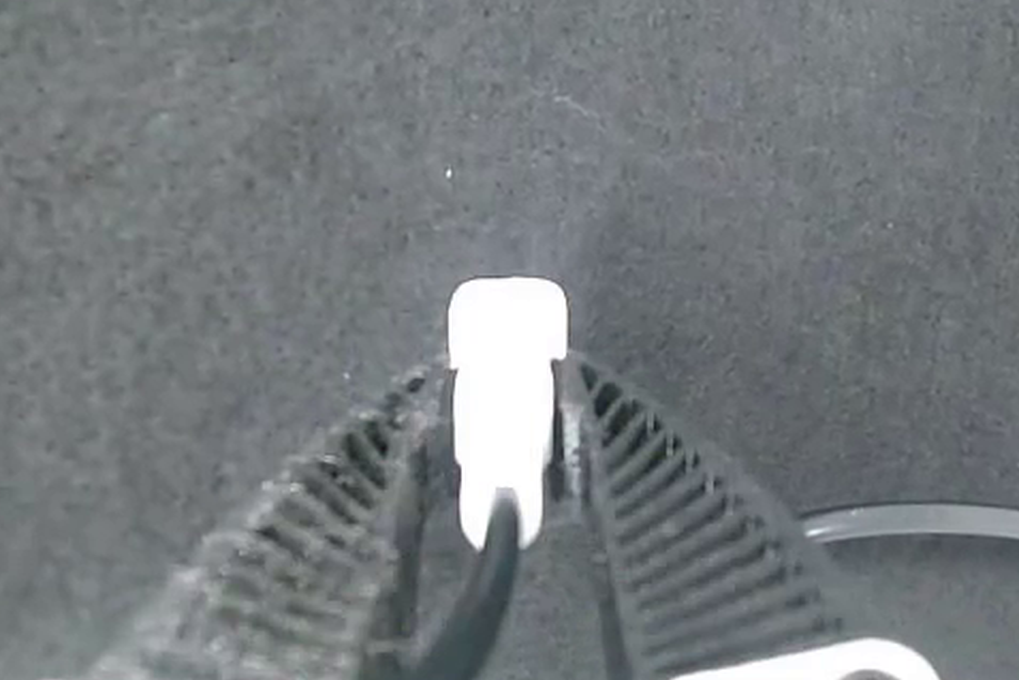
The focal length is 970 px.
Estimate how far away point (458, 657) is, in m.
0.09
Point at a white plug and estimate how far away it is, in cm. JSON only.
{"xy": [507, 349], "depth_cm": 12.6}
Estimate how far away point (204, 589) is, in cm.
8.7
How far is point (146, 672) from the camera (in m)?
0.08
